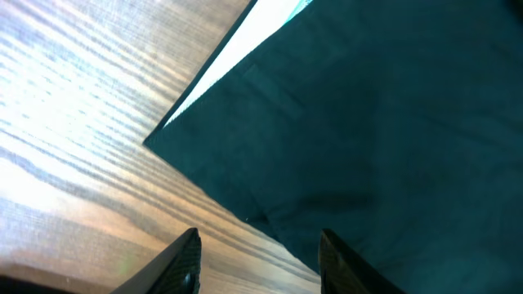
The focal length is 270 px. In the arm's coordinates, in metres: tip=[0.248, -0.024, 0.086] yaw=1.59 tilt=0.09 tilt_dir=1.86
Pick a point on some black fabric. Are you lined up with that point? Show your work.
Black fabric: pixel (351, 137)
Spot straight below the gripper: (248, 137)
Offset right in the image ≈ 0.073 m
Offset up in the image ≈ 0.000 m
Image right, in the arm's axes = (cos(yaw), sin(yaw)) = (cos(1.59), sin(1.59)) = (-0.019, 1.000)
Image up, in the arm's axes = (-sin(yaw), cos(yaw)) = (-1.000, -0.019)
Move = offset right × image right + offset up × image up = 0.073 × (-0.019, 1.000) + 0.000 × (-1.000, -0.019) = (-0.001, 0.073) m
New position = tip + move = (0.248, -0.024) + (-0.001, 0.073) = (0.247, 0.049) m
Distance to move = √((-0.001)² + 0.073²) = 0.073 m
Lined up (within 0.02 m)? 0.073 ≥ 0.02, so no
